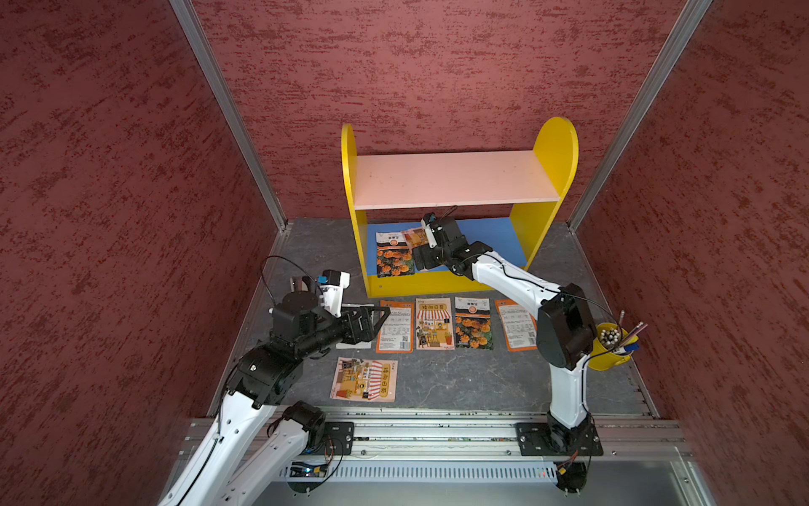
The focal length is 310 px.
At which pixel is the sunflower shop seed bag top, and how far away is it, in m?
(435, 317), 0.966 m
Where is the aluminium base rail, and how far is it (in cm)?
(329, 440), 74.6 cm
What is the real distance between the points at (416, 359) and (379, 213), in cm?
60.8
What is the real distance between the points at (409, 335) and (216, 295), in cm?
56.1
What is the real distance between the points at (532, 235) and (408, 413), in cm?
58.9
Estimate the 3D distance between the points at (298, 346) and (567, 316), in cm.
48.3
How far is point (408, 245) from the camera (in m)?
0.958
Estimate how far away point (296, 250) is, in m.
1.147
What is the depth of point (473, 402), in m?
0.816
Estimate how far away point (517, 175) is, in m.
0.780
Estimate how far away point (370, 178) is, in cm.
76.4
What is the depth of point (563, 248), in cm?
116.8
